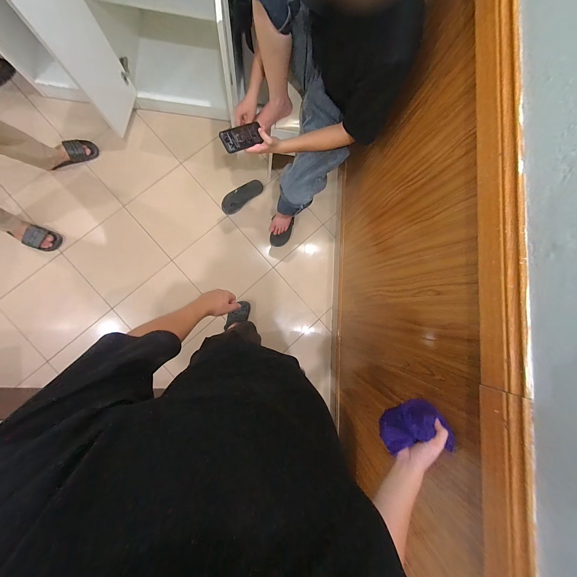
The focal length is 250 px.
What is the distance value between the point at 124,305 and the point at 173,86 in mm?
1139

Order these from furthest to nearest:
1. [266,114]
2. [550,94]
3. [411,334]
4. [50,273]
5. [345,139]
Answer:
[50,273] → [266,114] → [345,139] → [411,334] → [550,94]

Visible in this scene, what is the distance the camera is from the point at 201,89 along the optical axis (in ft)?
4.157

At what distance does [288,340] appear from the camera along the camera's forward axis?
1368mm

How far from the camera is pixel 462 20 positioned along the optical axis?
0.544m

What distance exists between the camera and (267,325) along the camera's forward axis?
1371 millimetres

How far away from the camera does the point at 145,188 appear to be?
1.350 metres

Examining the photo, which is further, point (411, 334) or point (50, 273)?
point (50, 273)

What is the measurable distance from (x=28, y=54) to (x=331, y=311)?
1.823 meters

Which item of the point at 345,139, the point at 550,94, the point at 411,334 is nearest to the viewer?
the point at 550,94

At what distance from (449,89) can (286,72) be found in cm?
52.5

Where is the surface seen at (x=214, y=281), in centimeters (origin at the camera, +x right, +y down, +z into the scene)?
(-39.5, -3.9, 133.9)

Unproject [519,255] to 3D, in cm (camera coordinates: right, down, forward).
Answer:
(38.0, -5.4, 41.1)

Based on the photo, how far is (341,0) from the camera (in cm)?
59.8

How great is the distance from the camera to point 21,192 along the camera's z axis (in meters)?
1.234

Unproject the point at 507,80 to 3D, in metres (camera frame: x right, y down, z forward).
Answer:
(0.384, -0.364, 0.439)

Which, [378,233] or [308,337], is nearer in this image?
[378,233]

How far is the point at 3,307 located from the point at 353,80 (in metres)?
1.761

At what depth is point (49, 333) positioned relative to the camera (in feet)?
4.020

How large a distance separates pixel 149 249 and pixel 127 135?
23.90 inches

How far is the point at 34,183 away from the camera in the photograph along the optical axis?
1.241 metres

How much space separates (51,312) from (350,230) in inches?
59.68

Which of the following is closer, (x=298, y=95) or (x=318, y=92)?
(x=318, y=92)
